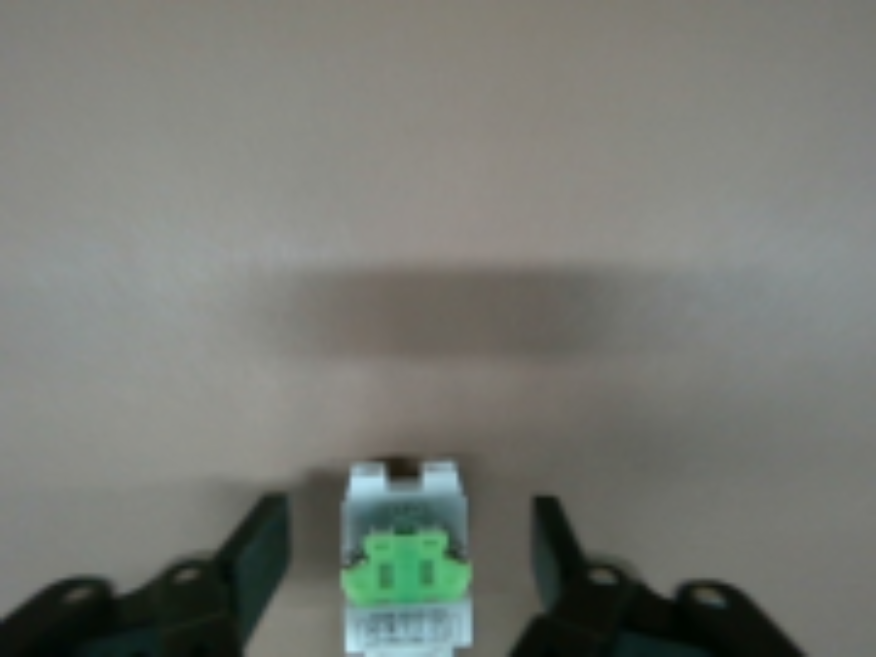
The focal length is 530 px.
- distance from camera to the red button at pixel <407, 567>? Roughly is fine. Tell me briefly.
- The red button at pixel <407, 567> sits about 15 cm away.
